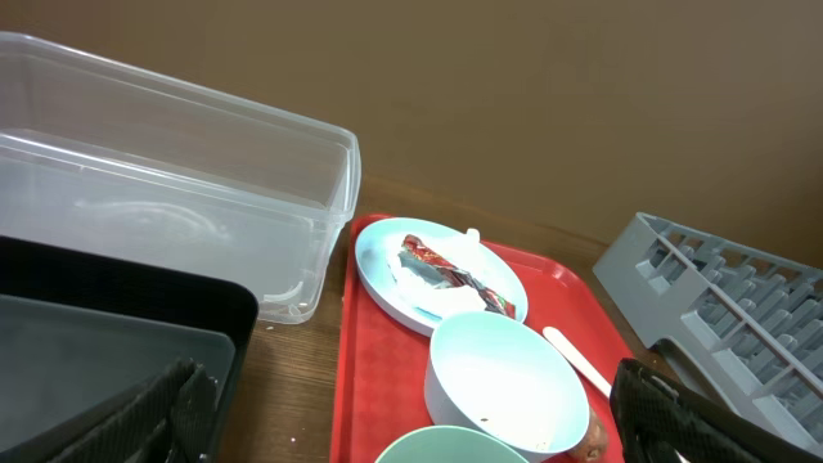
Question: What move in the plane normal to the approach direction makes the tool tip face the small white bowl seen at (504, 387) head-on?
Answer: Right by 7.1 cm, down by 17.3 cm.

Question: How far are the tips of the gripper jaws from the mint-green bowl seen at (435, 444)?
Answer: 15.7 cm.

Question: pointing at the glossy red serving tray seen at (381, 412): required horizontal and vertical move
Answer: Left by 2.1 cm, down by 16.5 cm.

Question: Does aligning the hand with the pale blue plate seen at (369, 248) involve moving right?
Answer: No.

Question: If the end effector travels 20 cm straight along where it's pointed, does it stop short of the pale blue plate seen at (369, 248)?
Answer: Yes.

Question: How far should I advance the hand so its fingertips are level with the glossy red serving tray seen at (381, 412)?
Answer: 13.2 cm.

